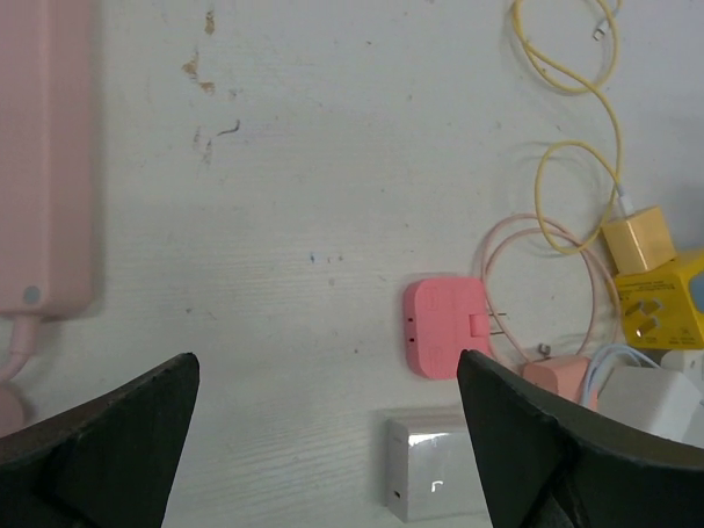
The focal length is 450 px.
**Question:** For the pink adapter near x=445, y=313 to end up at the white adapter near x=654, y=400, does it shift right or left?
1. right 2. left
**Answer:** 1

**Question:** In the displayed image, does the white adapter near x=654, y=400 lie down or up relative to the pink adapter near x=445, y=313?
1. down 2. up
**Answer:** 1

